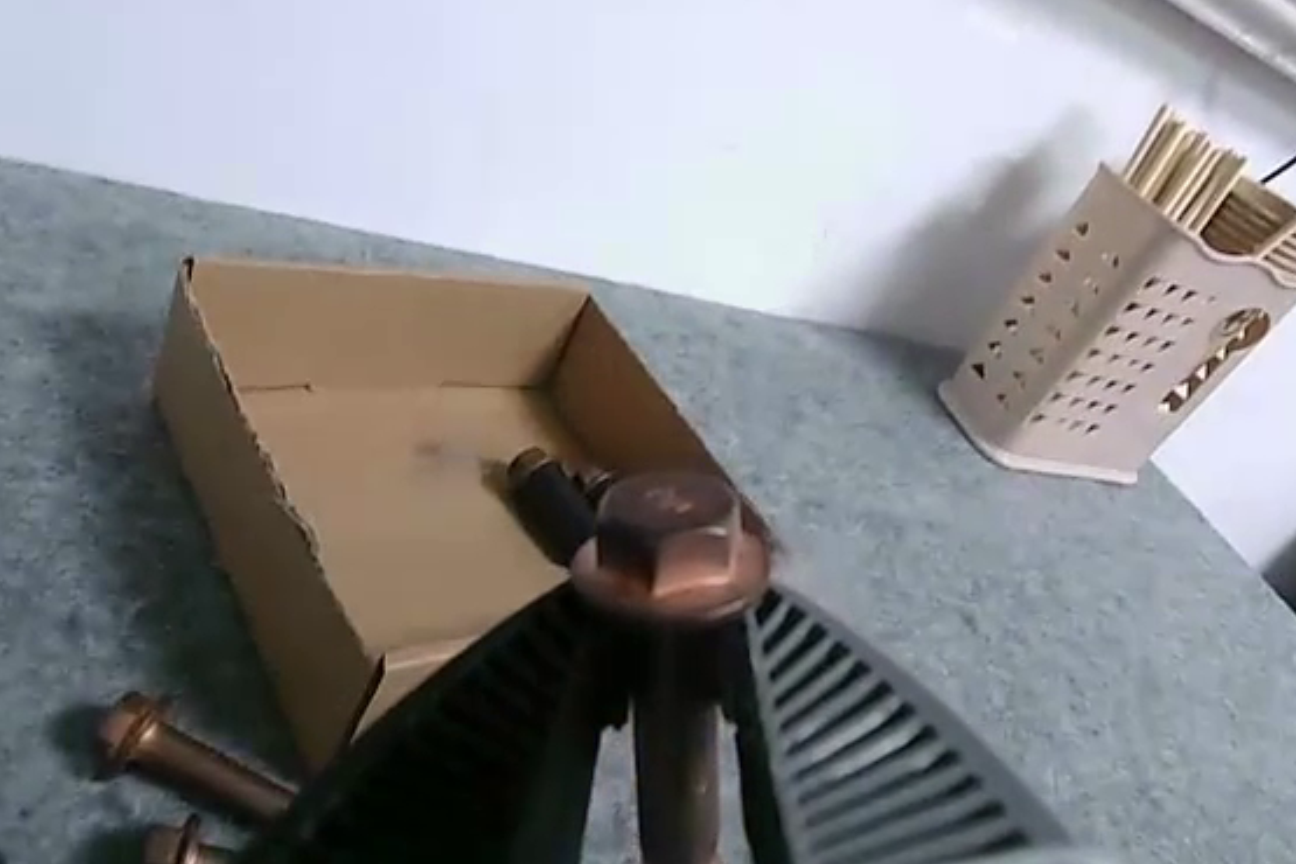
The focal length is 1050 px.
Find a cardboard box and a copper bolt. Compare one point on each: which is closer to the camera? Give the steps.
Cardboard box: at (349, 412), depth ~ 36.5 cm
Copper bolt: at (136, 739), depth ~ 23.5 cm
Comparison: 23.5 < 36.5
Closer to the camera: copper bolt
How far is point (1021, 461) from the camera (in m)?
0.60
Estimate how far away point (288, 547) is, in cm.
26.0
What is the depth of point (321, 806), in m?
0.09
